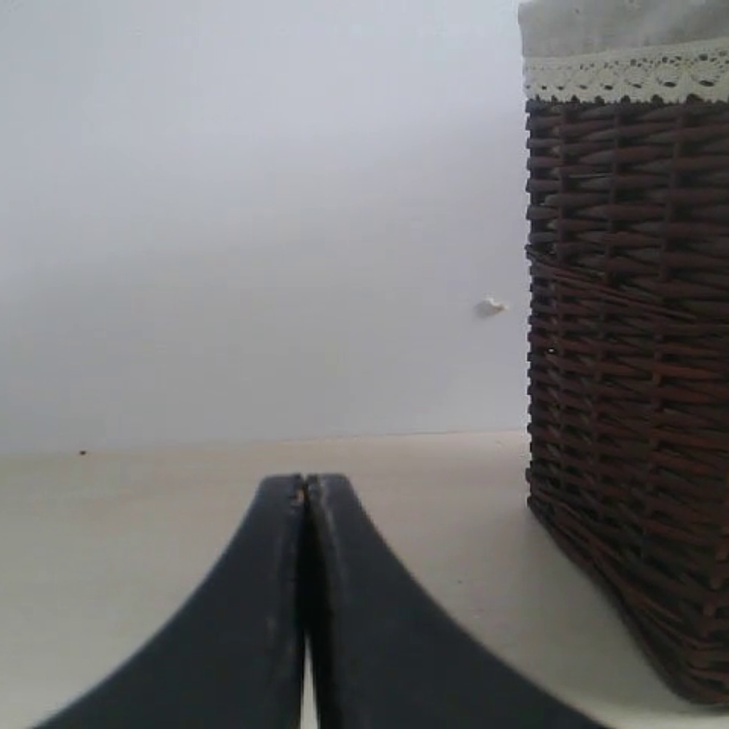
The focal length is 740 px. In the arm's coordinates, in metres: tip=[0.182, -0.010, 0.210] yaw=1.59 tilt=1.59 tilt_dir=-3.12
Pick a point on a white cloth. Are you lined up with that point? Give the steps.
White cloth: pixel (609, 52)
Going straight down, the gripper lands: below the picture
Error right in the picture: about 0.159 m
Error up in the picture: about 0.306 m
Picture right, in the arm's axes = (cos(yaw), sin(yaw)) = (cos(1.59), sin(1.59)) = (-0.019, 1.000)
Picture up, in the arm's axes = (-sin(yaw), cos(yaw)) = (-1.000, -0.019)
Move = error right * picture right + error up * picture up = 0.159 * (-0.019, 1.000) + 0.306 * (-1.000, -0.019) = (-0.309, 0.153) m
Target = tip + move = (0.182, -0.010) + (-0.309, 0.153) = (-0.127, 0.143) m
Distance to move = sqrt((-0.309)^2 + 0.153^2) = 0.345 m
Lined up (within 0.02 m)? 0.345 >= 0.02, so no
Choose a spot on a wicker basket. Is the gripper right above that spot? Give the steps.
Wicker basket: pixel (656, 249)
Going straight down, the gripper lands: below the picture
Error right in the picture: about 0.172 m
Error up in the picture: about 0.259 m
Picture right, in the arm's axes = (cos(yaw), sin(yaw)) = (cos(1.59), sin(1.59)) = (-0.019, 1.000)
Picture up, in the arm's axes = (-sin(yaw), cos(yaw)) = (-1.000, -0.019)
Move = error right * picture right + error up * picture up = 0.172 * (-0.019, 1.000) + 0.259 * (-1.000, -0.019) = (-0.262, 0.167) m
Target = tip + move = (0.182, -0.010) + (-0.262, 0.167) = (-0.080, 0.157) m
Distance to move = sqrt((-0.262)^2 + 0.167^2) = 0.311 m
Lined up (within 0.02 m)? 0.311 >= 0.02, so no
